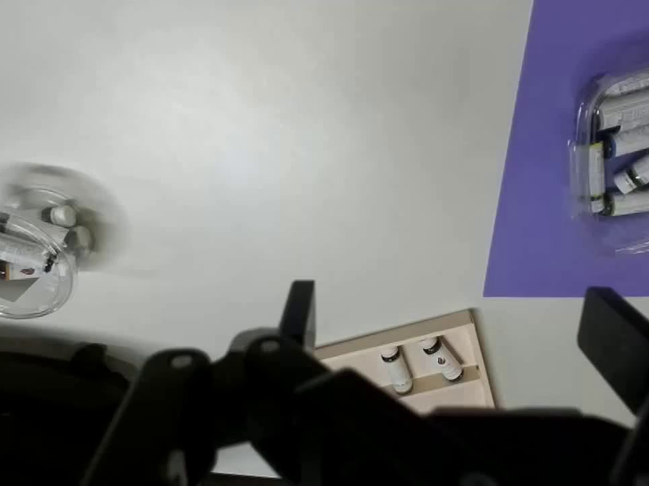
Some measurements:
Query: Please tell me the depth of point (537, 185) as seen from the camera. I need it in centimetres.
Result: 49.7 cm
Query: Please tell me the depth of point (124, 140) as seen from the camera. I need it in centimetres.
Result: 48.8 cm
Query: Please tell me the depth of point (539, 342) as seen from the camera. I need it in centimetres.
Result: 60.1 cm
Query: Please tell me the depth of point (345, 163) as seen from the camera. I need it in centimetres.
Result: 49.3 cm
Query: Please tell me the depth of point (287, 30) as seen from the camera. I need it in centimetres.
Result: 43.6 cm
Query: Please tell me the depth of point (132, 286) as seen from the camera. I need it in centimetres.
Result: 57.2 cm
